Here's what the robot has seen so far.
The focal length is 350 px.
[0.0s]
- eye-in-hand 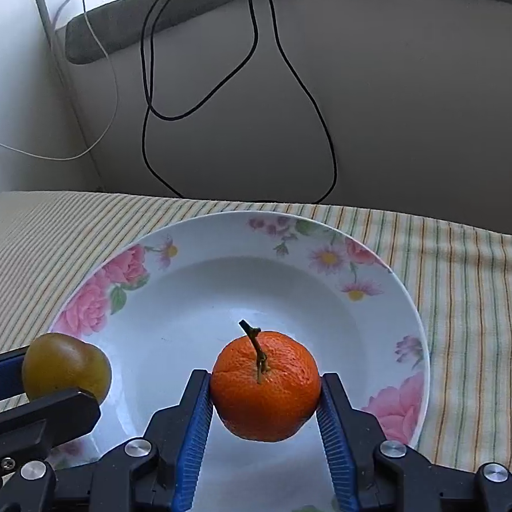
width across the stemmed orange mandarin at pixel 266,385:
0.036m.
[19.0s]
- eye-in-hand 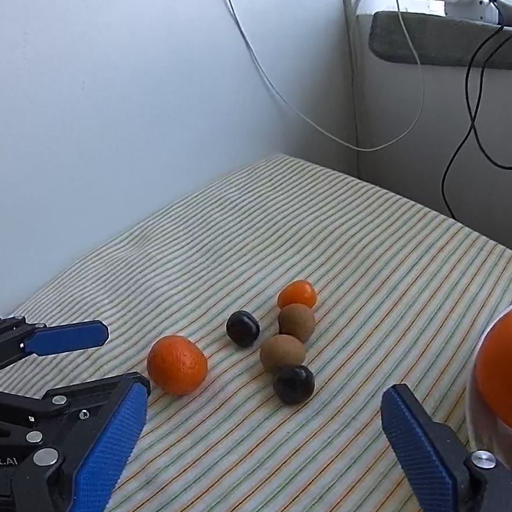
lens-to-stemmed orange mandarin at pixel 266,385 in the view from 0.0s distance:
0.103m.
